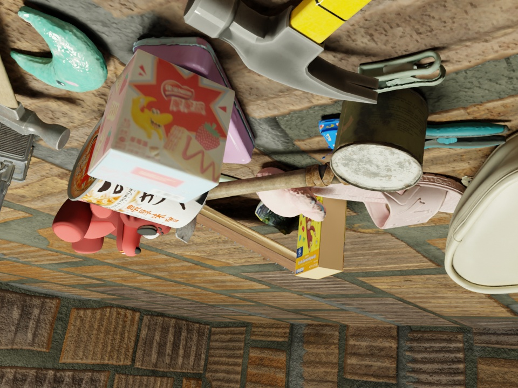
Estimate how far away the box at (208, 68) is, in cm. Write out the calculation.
Edge pixels: (147, 38), (248, 163)
Physical size ~ 17.1 cm
Apparent size = sqrt((248 - 147)**2 + (163 - 38)**2) = 161 px
Focal length ~ 500 px
Depth = focal length * physical size / apparent size = 500 * 17.1 / 161 = 53.1 cm
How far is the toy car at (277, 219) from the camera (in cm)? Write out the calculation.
Edge pixels: (254, 211), (297, 227)
Physical size ~ 7.7 cm
Apparent size = sqrt((297 - 254)**2 + (227 - 211)**2) = 46 px
Depth = focal length * physical size / apparent size = 500 * 7.7 / 46 = 83.7 cm
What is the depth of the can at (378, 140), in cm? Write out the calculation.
Edge pixels: (390, 91), (389, 192)
Physical size ~ 10.2 cm
Apparent size = sqrt((390 - 389)**2 + (192 - 91)**2) = 101 px
Depth = focal length * physical size / apparent size = 500 * 10.2 / 101 = 50.5 cm
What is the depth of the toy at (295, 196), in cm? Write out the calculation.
Edge pixels: (256, 175), (324, 218)
Physical size ~ 11.3 cm
Apparent size = sqrt((324 - 256)**2 + (218 - 175)**2) = 80 px
Depth = focal length * physical size / apparent size = 500 * 11.3 / 80 = 70.6 cm
